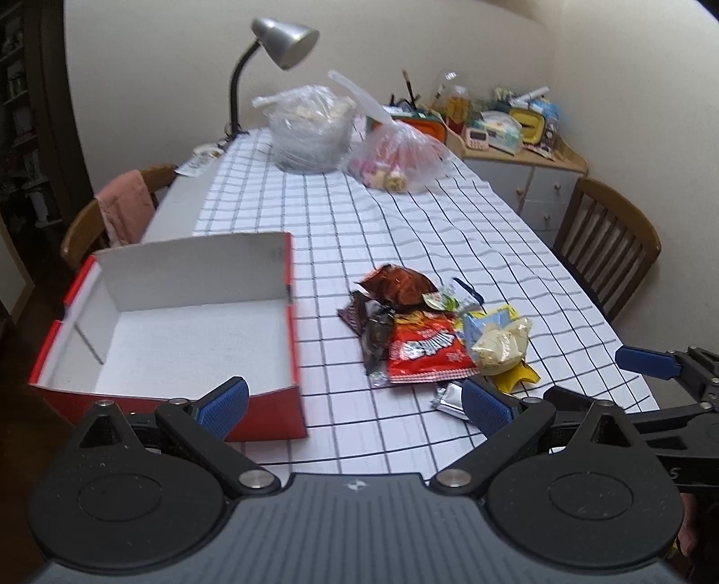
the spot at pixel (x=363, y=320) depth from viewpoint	40 cm.
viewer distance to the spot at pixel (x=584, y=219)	103 cm.
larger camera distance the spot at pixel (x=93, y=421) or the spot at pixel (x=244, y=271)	The spot at pixel (x=244, y=271).
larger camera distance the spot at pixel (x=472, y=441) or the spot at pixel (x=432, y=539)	The spot at pixel (x=472, y=441).
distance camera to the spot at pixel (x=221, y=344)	39 cm.
